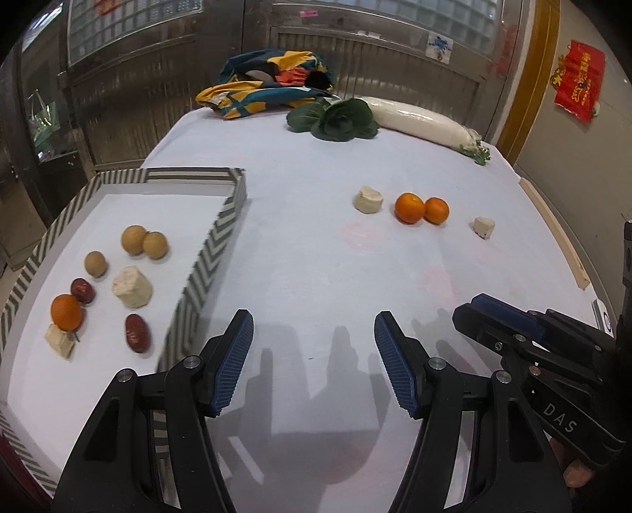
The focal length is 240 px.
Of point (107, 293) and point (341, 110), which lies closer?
point (107, 293)

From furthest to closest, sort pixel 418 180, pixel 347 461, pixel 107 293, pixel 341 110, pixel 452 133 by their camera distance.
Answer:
pixel 452 133, pixel 341 110, pixel 418 180, pixel 107 293, pixel 347 461

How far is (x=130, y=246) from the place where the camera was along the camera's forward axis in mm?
173

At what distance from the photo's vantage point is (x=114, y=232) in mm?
198

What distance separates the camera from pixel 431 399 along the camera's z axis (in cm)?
6.0

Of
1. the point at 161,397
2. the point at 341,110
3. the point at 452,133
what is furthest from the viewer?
the point at 452,133

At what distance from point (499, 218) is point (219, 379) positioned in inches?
15.95

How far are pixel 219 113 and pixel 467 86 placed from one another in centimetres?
70.1

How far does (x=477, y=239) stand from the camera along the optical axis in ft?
0.83

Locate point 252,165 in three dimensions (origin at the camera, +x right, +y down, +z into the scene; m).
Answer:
(-0.080, -0.121, 0.298)

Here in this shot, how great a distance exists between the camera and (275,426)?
0.390ft

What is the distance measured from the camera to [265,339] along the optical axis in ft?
0.51

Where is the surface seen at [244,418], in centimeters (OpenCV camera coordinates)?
(-4.2, 9.7, 12.0)

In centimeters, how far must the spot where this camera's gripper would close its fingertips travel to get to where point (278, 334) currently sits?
4.1

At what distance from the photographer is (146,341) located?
0.13 meters

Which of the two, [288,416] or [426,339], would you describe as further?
[426,339]

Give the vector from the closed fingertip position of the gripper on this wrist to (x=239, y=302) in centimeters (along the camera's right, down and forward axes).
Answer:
(-5.4, -0.2, 4.2)

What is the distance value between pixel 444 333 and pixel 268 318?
0.14 m

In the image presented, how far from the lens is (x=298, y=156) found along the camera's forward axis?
0.32 metres

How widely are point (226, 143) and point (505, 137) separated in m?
0.83

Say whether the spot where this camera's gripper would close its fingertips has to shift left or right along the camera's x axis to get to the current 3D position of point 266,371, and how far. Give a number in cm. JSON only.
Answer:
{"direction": "left", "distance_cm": 3.0}

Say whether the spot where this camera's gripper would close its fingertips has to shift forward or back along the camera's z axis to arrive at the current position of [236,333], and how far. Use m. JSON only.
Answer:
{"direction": "back", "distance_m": 0.035}

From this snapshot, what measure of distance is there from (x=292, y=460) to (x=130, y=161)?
106.0cm

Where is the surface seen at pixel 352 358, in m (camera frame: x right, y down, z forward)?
(0.026, 0.068, 0.153)

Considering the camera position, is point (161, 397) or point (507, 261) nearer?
point (161, 397)

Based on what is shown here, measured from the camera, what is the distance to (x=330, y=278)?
0.20 meters
